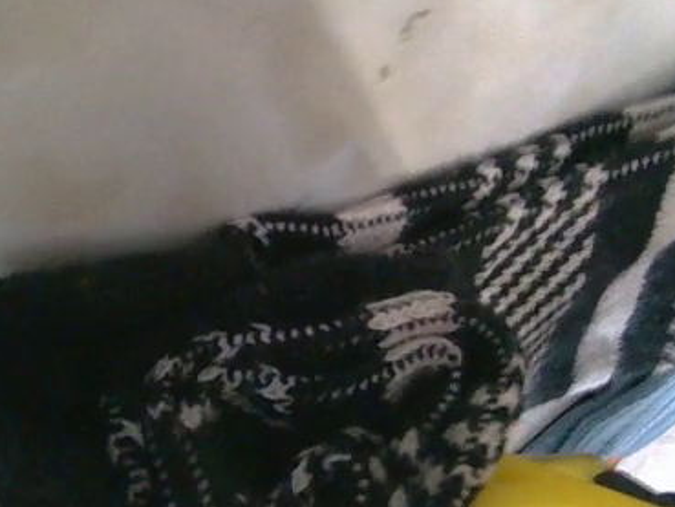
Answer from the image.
[request] The spot at pixel x=591, y=370 vs the spot at pixel x=461, y=132: how much deeper into the scene is the first?
a: 5.0 cm b: 8.8 cm
[reply] a
[request] Estimate the distance from the camera to the spot at pixel x=430, y=321.
a: 17.6 cm b: 8.1 cm
[reply] b
[request] What distance is the spot at pixel x=187, y=145 from the camera at?
a: 3.7 cm b: 6.8 cm c: 12.7 cm
[reply] b
[request] Please tell me the depth of the spot at pixel x=487, y=200 as seen from the camera.
a: 9.7 cm b: 6.8 cm
[reply] a
[request] Distance, the spot at pixel x=430, y=321 to the spot at pixel x=169, y=387?
a: 1.8 cm b: 2.9 cm
[reply] b
[request] If I drew a straight line from the spot at pixel x=461, y=132 to the spot at pixel x=61, y=332, how long would it be?
a: 3.1 cm b: 9.5 cm c: 1.7 cm d: 5.4 cm
[reply] d
[request] Distance, the spot at pixel x=187, y=145 to the spot at pixel x=591, y=370?
a: 10.1 cm b: 20.5 cm
[reply] a
[request] What's the range from the camera to the spot at pixel x=61, y=332?
a: 1.3 cm b: 3.9 cm c: 2.3 cm d: 6.7 cm
[reply] d
